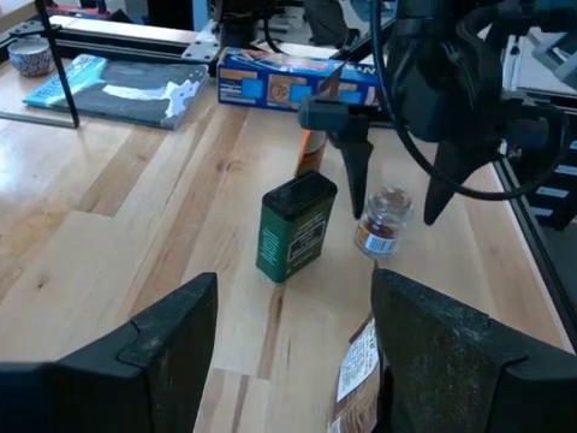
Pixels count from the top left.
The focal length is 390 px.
Prompt: What depth would a depth sensor at the camera report for the surface at (364,140)?
Response: Around 30.3 cm

Prompt: what is distance of the surface at (212,55) to the camera
Response: Around 60.0 cm

Prompt: Could you estimate how far the surface at (486,132) is from the camera?
Response: Around 27.1 cm

Prompt: What is the direct line distance between the surface at (364,140) and the surface at (486,132)?
Response: Around 8.1 cm

Prompt: I want to know how far the surface at (535,320) is from the camera.
Response: Around 34.0 cm

Prompt: Estimate the distance between the camera and the surface at (489,110).
Response: Around 25.3 cm

